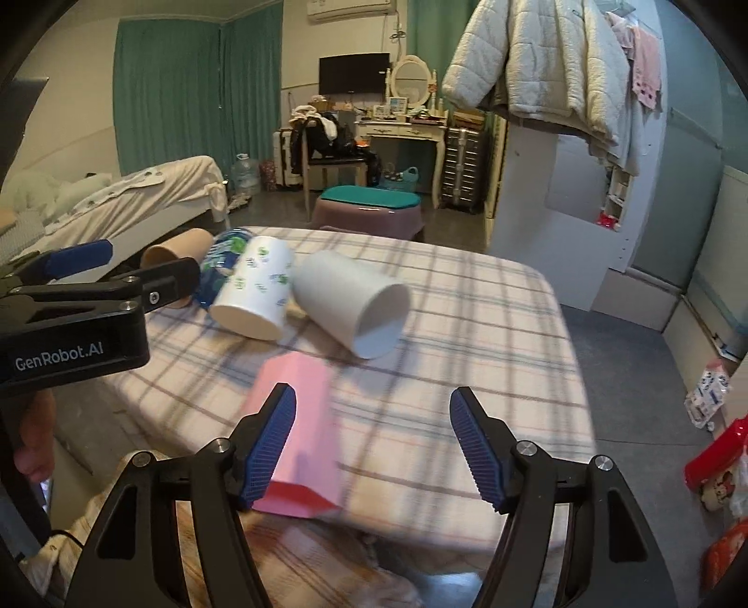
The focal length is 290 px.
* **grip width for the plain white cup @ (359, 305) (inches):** 2.6
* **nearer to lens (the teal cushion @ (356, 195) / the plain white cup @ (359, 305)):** plain white cup
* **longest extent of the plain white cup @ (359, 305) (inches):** 4.4
